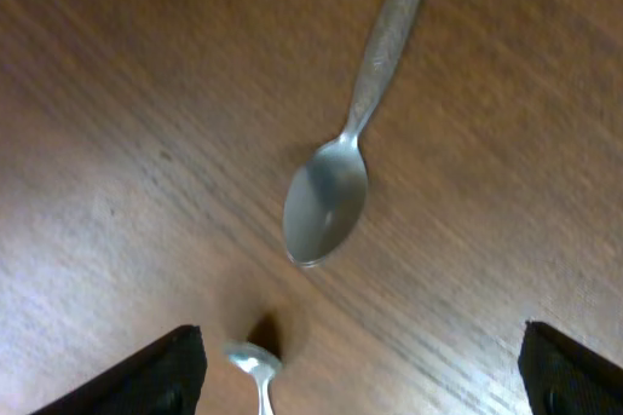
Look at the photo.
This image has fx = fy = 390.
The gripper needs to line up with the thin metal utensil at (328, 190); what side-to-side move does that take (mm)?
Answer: My estimate is 14 mm to the left.
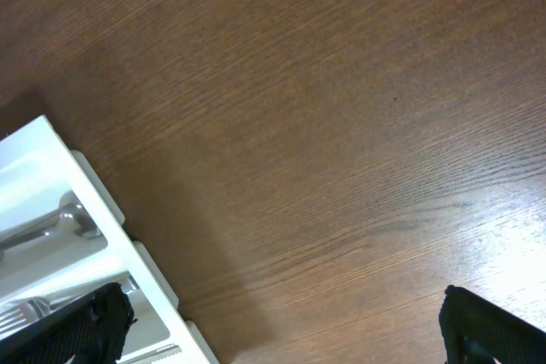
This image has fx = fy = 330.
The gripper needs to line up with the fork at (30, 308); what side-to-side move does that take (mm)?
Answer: My estimate is 264 mm to the left.
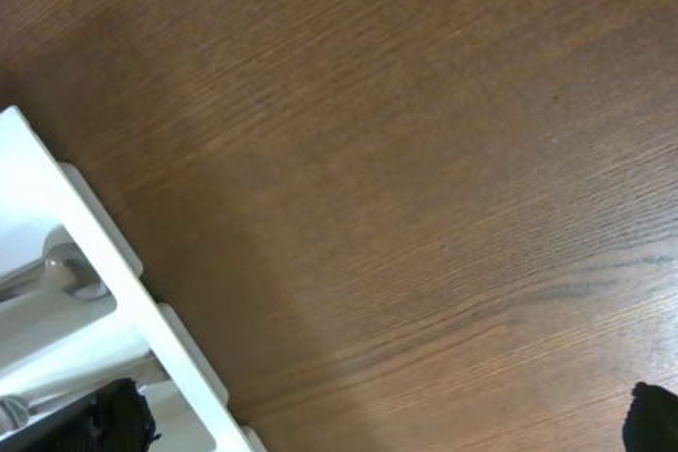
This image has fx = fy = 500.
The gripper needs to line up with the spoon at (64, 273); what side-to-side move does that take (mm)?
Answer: My estimate is 206 mm to the left.
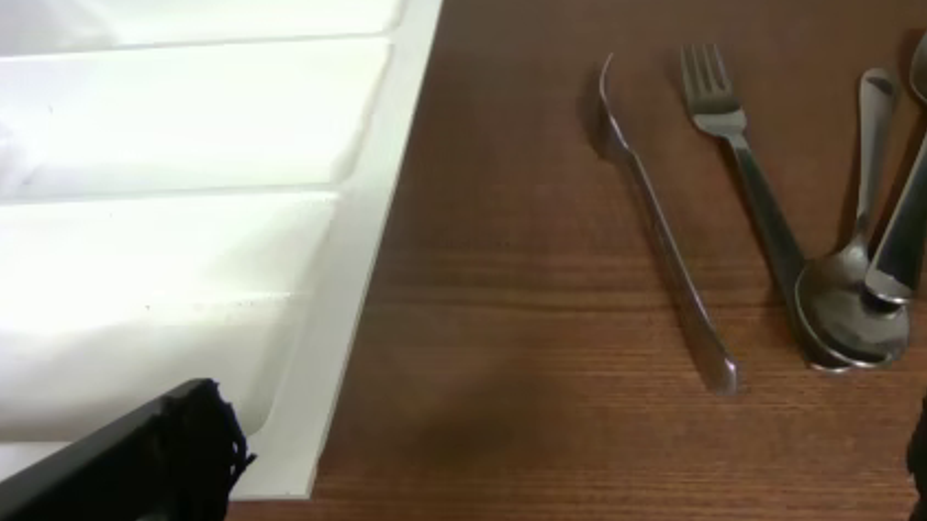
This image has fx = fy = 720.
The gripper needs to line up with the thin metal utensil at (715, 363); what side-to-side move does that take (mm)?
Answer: My estimate is 55 mm to the right.
